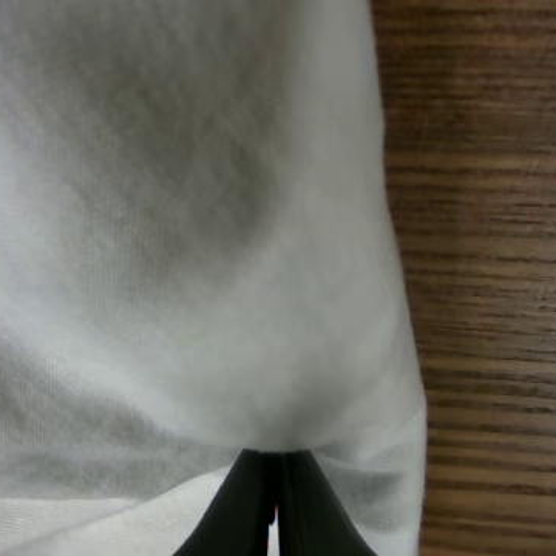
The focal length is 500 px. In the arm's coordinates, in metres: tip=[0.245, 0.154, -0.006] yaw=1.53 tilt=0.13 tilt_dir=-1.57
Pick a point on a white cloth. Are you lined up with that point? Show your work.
White cloth: pixel (96, 306)
Going straight down, the gripper lands at: (276, 445)
Error right in the image: about -0.031 m
Error up in the image: about 0.030 m
Image right, in the arm's axes = (cos(yaw), sin(yaw)) = (cos(1.53), sin(1.53)) = (0.041, 0.999)
Image up, in the arm's axes = (-sin(yaw), cos(yaw)) = (-0.999, 0.041)
Move = error right * image right + error up * image up = -0.031 * (0.041, 0.999) + 0.030 * (-0.999, 0.041) = (-0.031, -0.030) m
Goal = tip + move = (0.245, 0.154) + (-0.031, -0.030) = (0.214, 0.124) m
Length of the move = sqrt((-0.031)^2 + (-0.030)^2) = 0.043 m
Lined up (within 0.02 m)? 0.043 >= 0.02, so no
